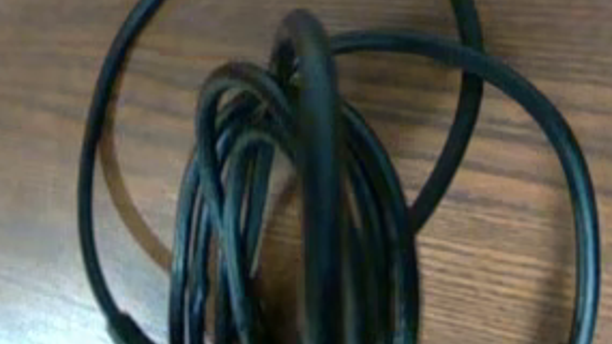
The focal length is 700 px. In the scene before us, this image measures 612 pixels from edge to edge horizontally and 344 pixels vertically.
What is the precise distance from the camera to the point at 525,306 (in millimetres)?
191

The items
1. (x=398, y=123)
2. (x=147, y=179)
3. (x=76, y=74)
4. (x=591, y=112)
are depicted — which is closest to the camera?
(x=591, y=112)

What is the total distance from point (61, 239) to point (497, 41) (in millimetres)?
183

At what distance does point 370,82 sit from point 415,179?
0.109ft

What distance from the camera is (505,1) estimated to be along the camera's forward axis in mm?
199

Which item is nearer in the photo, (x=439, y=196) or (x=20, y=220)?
(x=439, y=196)

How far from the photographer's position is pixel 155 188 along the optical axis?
25.6 centimetres

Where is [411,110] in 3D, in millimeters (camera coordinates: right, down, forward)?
(31, -18, 210)

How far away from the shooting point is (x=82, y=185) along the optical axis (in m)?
0.269

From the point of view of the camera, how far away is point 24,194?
29.0 cm

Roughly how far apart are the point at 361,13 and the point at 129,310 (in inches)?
5.39

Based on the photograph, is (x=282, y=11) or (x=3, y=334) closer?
(x=282, y=11)

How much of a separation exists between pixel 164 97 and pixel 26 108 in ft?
0.242

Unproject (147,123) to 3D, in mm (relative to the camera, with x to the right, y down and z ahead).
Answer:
(-59, -18, 260)

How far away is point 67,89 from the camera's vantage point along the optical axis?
28.0cm

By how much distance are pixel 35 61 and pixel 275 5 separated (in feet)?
0.382

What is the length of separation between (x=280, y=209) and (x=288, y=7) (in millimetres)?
66

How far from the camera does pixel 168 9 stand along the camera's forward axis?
257mm

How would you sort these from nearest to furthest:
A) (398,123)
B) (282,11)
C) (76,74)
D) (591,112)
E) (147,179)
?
(591,112) → (398,123) → (282,11) → (147,179) → (76,74)

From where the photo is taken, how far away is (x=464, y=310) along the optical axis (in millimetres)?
199

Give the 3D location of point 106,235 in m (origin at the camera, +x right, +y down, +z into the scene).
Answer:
(-0.077, 0.025, 0.267)

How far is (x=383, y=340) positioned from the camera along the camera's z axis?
158 millimetres

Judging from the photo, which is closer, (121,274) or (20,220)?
(121,274)
